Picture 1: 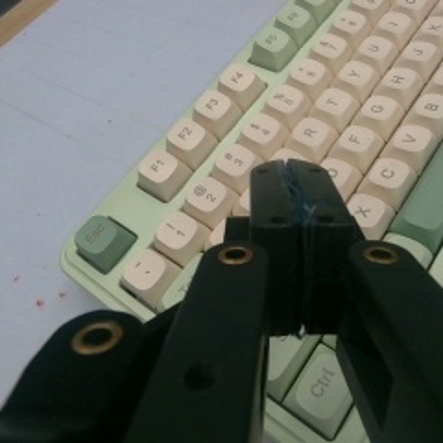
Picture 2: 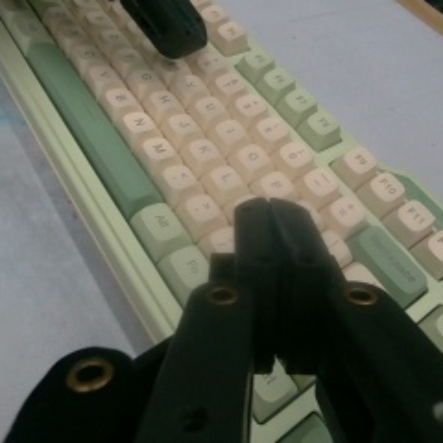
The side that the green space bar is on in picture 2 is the left.
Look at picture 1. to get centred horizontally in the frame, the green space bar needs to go left.
